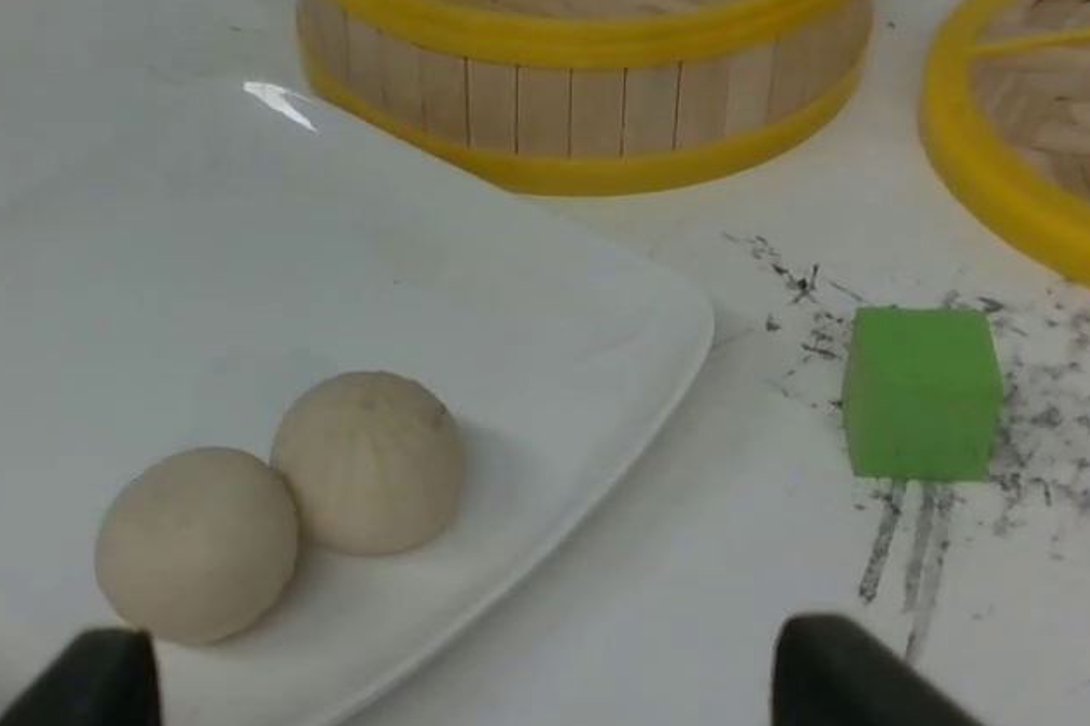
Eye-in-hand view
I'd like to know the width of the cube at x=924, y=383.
Roughly 4.2 cm.

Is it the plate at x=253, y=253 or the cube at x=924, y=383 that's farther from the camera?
Looks like the plate.

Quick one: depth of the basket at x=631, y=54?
Estimated at 51.4 cm.

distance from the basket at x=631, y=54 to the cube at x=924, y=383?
That's roughly 15.3 cm.

